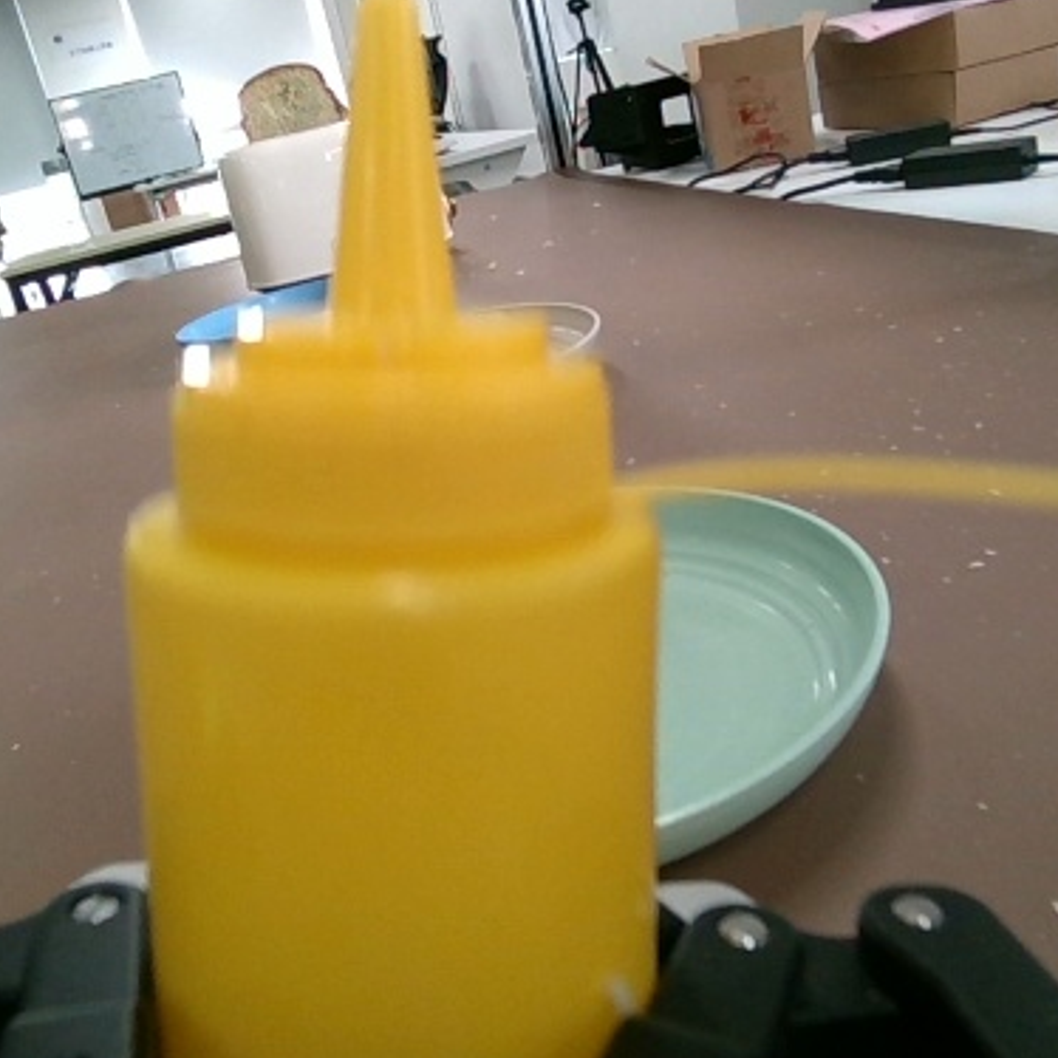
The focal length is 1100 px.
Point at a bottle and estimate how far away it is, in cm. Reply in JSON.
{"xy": [394, 586], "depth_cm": 8.5}
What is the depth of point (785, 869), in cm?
24.8
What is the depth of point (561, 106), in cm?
167.7
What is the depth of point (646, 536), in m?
0.097
